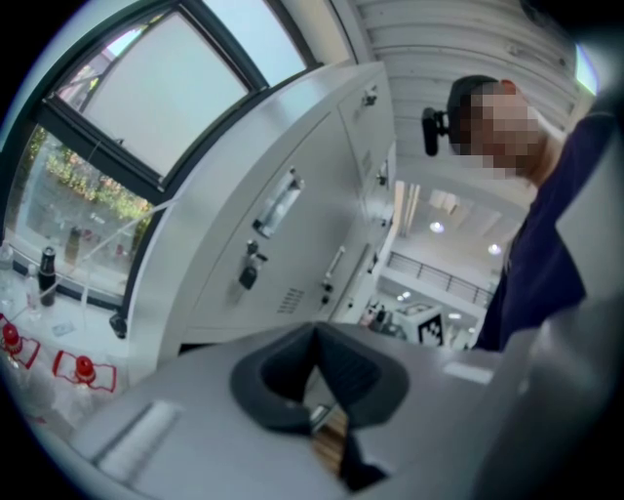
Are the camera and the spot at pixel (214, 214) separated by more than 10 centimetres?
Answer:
yep
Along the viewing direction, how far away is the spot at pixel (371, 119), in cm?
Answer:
Looks like 32.4 centimetres.
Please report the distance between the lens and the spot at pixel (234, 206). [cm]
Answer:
Maybe 15.5 centimetres.
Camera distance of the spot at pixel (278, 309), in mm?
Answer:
Its depth is about 292 millimetres.
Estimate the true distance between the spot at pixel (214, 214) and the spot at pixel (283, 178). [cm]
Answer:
They're about 10.3 centimetres apart.
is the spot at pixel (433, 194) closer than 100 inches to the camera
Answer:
nope
